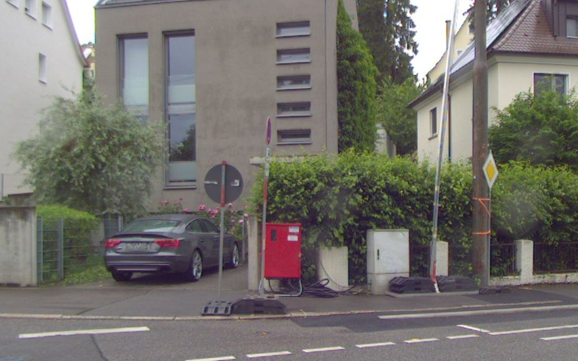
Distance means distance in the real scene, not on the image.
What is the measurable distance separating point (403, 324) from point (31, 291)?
6.51 metres

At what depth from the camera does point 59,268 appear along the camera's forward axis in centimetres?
1317

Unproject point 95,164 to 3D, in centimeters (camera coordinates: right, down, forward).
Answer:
(-505, -37, 1593)

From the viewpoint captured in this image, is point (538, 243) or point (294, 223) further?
point (538, 243)

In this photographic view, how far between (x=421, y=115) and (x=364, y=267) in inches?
863

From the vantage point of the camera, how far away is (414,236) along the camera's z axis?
39.3ft

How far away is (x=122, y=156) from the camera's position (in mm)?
15077

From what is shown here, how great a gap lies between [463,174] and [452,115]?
1602 cm

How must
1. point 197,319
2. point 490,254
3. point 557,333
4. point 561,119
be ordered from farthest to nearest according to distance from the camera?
point 561,119, point 490,254, point 197,319, point 557,333

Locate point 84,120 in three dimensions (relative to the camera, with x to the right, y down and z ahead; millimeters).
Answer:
(-4963, -1384, 15026)

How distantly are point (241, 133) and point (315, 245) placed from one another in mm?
8449

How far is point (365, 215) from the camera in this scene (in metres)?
11.6

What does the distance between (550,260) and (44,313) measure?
1126 centimetres

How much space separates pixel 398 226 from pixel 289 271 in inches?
93.8

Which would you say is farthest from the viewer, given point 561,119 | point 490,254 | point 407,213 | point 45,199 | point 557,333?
point 561,119

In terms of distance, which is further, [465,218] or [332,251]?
[465,218]

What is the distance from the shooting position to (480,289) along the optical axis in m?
11.2

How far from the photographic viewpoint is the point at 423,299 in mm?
9999

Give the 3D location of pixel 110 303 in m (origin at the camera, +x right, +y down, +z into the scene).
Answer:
(-2.72, 1.82, 9.15)

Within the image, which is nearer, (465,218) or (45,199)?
(465,218)

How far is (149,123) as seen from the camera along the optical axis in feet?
55.0

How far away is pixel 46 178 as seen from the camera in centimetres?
1531

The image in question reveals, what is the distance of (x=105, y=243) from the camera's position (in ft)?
39.5
